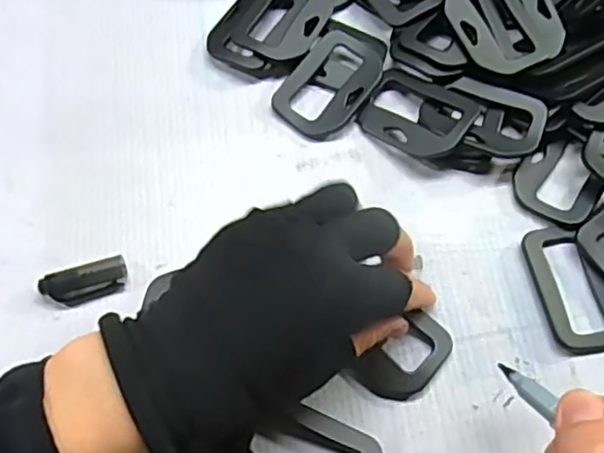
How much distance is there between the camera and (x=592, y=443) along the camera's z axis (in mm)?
210

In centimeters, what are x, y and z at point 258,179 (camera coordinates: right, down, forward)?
(-2.3, -2.4, 33.0)

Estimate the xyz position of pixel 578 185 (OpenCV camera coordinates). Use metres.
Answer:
(0.139, -0.021, 0.323)

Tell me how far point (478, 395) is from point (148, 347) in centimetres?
14.8

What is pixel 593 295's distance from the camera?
30.2 cm

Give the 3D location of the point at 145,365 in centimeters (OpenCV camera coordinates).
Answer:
(-5.4, 4.8, 22.1)

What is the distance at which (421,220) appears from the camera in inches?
12.62

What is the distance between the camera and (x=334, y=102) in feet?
1.117

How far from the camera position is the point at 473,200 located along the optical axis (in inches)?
12.81

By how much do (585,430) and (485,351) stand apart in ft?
0.260

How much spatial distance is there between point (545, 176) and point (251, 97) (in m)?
0.159

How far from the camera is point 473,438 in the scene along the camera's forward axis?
0.279m

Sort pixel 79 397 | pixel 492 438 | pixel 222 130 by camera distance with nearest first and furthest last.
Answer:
pixel 79 397, pixel 492 438, pixel 222 130

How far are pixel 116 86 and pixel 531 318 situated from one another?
246 mm

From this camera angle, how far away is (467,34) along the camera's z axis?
13.18 inches

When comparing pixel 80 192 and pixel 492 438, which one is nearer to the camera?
pixel 492 438

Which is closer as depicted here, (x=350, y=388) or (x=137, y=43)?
(x=350, y=388)

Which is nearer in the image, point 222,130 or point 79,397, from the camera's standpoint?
point 79,397

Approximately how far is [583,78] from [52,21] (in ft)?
0.959

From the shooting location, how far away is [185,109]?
0.348 metres

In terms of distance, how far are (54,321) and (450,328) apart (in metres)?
0.183

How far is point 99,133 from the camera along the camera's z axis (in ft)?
1.121

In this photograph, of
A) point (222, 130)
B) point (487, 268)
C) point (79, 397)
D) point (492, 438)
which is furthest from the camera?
point (222, 130)
